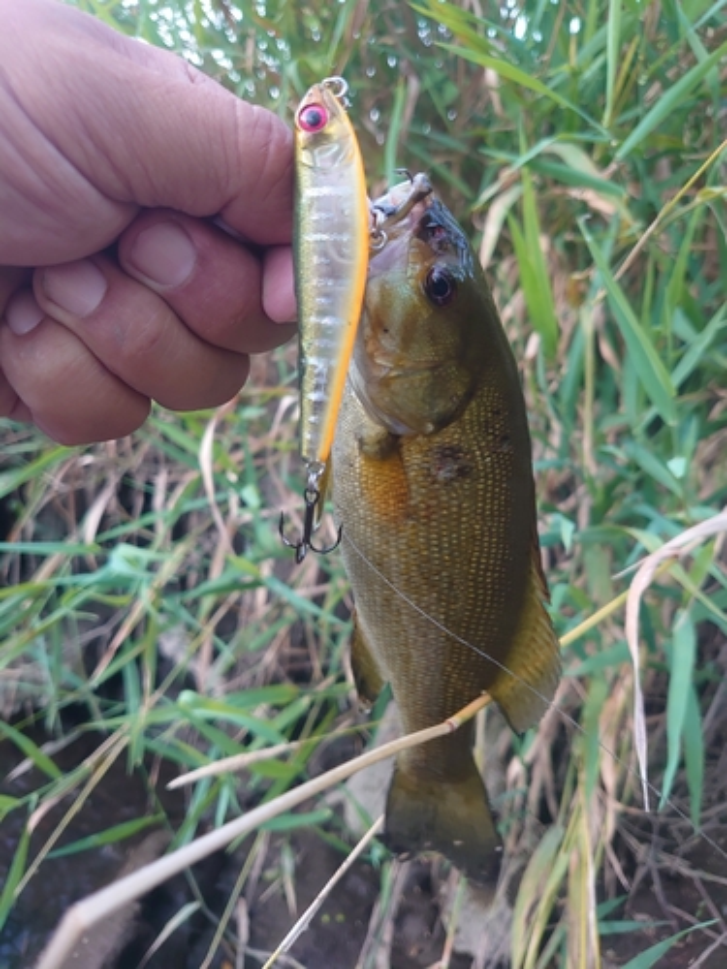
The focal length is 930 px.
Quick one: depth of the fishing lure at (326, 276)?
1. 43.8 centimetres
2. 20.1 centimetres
2
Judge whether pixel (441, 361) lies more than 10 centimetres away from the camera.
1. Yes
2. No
1
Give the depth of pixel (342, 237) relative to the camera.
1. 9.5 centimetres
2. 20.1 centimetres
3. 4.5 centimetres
2
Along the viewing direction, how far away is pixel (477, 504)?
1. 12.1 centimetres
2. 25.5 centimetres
2
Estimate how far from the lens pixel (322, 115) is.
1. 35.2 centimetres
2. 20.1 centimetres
2
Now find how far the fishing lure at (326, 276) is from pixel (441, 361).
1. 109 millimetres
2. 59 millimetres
2
